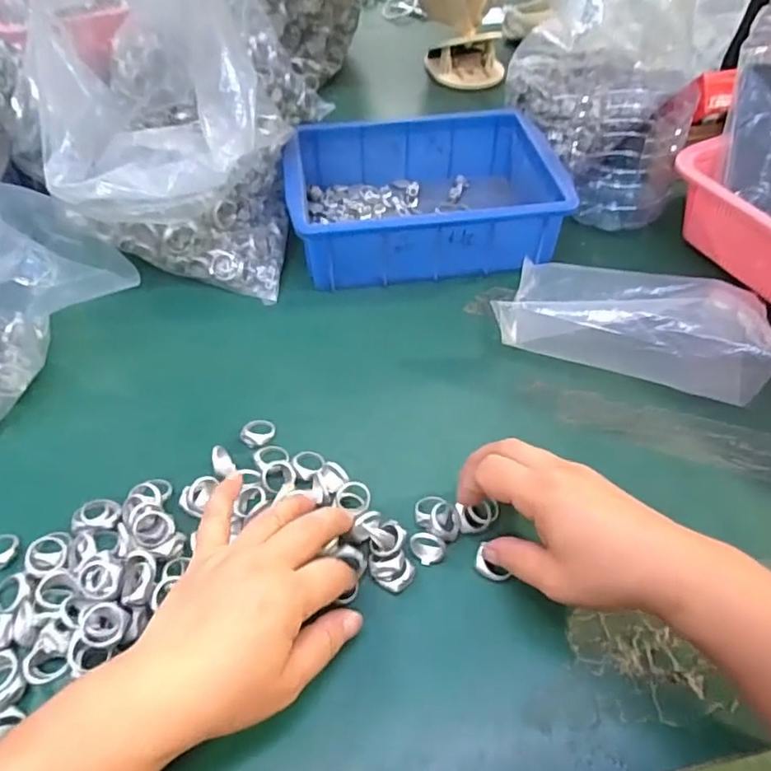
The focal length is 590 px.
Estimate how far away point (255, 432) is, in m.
0.417
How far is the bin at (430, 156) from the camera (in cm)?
56.4
